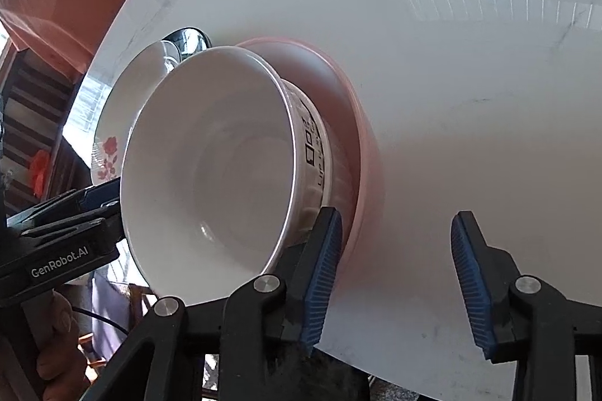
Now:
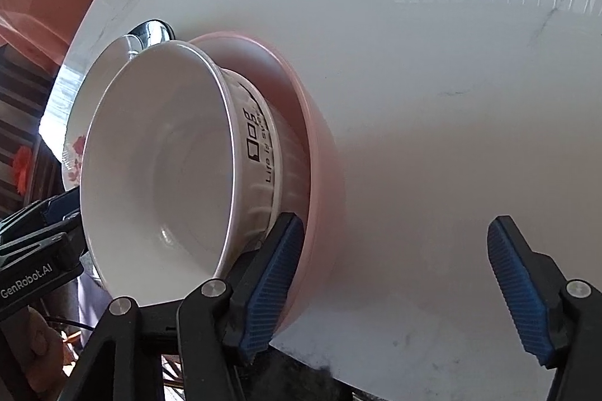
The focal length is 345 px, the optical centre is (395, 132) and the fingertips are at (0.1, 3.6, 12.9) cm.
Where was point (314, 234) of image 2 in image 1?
[358, 231]
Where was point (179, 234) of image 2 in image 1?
[218, 231]
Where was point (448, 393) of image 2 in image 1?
[472, 384]
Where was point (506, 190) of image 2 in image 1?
[523, 193]
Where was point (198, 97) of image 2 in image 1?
[250, 99]
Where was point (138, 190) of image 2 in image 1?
[178, 187]
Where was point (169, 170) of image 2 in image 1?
[215, 168]
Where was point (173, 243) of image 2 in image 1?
[213, 239]
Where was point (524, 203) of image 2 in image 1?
[539, 205]
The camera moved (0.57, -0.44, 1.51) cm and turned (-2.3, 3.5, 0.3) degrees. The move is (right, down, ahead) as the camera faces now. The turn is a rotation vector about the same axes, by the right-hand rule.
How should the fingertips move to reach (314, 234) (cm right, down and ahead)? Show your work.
Match in image 1: (358, 231)
Lens distortion: too large to triangulate
Depth ~ 10.7 cm
Right of the camera ~ -2.6 cm
Down from the camera ~ 3.4 cm
Offset = (right, down, depth) - fingertips = (-2.6, 3.4, 10.7) - (0.1, 3.6, 12.9) = (-2.7, -0.2, -2.2) cm
Between the fingers? maybe
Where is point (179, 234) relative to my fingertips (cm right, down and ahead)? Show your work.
Match in image 1: (218, 231)
Lens distortion: too large to triangulate
Depth ~ 14.0 cm
Right of the camera ~ -10.6 cm
Down from the camera ~ 5.0 cm
Offset = (right, down, depth) - fingertips = (-10.6, 5.0, 14.0) - (0.1, 3.6, 12.9) = (-10.7, 1.4, 1.1) cm
Between the fingers? no
